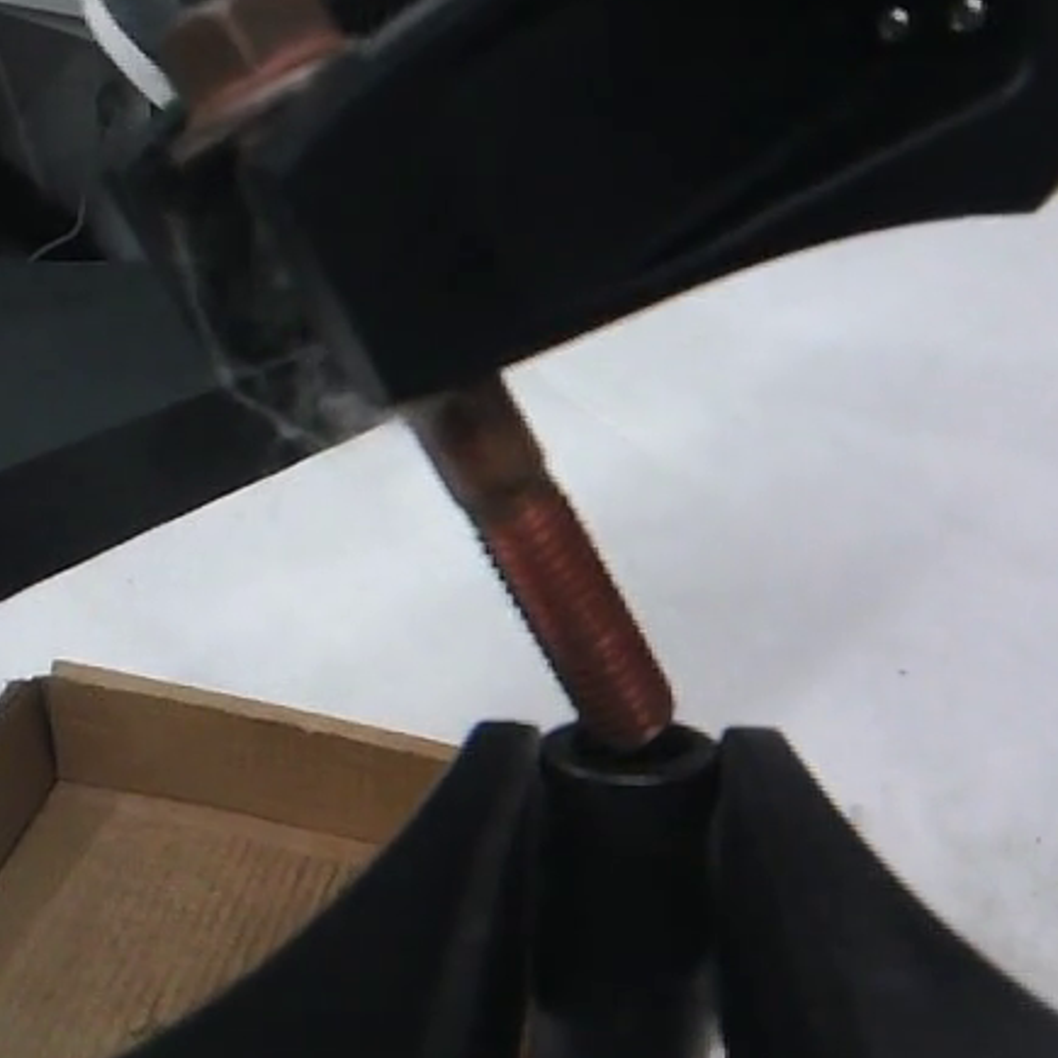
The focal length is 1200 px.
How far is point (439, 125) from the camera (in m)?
0.09
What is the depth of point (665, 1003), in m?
0.11
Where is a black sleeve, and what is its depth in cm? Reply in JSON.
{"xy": [626, 959], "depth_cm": 10.5}
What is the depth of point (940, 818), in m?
0.36
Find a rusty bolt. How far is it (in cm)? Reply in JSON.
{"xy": [570, 604], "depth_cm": 10.2}
